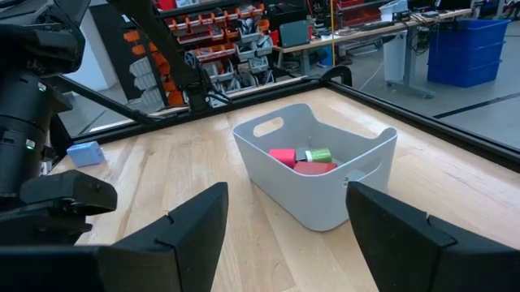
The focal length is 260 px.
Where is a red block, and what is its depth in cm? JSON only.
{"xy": [284, 155], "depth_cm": 38.8}
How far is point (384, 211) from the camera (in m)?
0.08
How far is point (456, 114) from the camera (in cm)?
232.4
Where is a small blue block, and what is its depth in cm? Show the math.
Position in the image: (85, 153)
Opposite edges: (71, 157), (101, 151)
Size in pixels = √((101 − 71)² + (157 − 151)²) = 31 px
Physical size ≈ 6.4 cm
Depth = focal length × physical size ÷ size in pixels = 260 × 6.4 ÷ 31 = 53.7 cm
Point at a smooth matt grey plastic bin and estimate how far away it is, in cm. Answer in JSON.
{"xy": [309, 195], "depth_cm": 25.9}
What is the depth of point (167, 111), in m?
0.80
